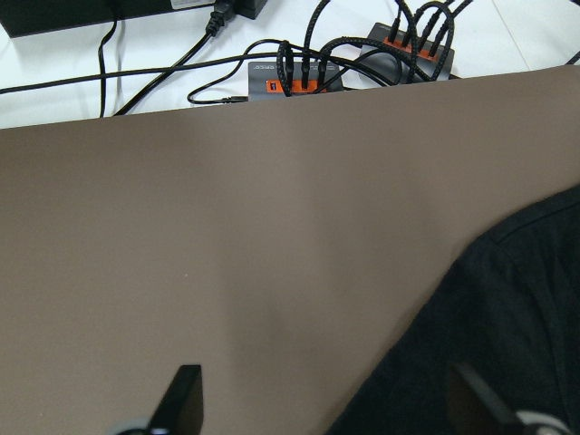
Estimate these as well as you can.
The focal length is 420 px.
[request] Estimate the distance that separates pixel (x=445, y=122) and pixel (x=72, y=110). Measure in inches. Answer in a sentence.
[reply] The distance of pixel (x=445, y=122) from pixel (x=72, y=110) is about 13.6 inches.
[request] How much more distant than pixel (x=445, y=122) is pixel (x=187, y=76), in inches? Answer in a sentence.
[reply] Pixel (x=187, y=76) sits deeper in the scene than pixel (x=445, y=122), by 3.6 inches.
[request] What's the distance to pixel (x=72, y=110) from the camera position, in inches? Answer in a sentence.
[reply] The distance from the camera to pixel (x=72, y=110) comes out to 16.1 inches.
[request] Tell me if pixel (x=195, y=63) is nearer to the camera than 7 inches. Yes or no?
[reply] No
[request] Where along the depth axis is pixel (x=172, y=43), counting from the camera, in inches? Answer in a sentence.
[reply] The photo places pixel (x=172, y=43) at a depth of 17.8 inches.
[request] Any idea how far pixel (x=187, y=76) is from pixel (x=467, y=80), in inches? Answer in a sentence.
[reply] distance from pixel (x=187, y=76) to pixel (x=467, y=80) is roughly 10.7 inches
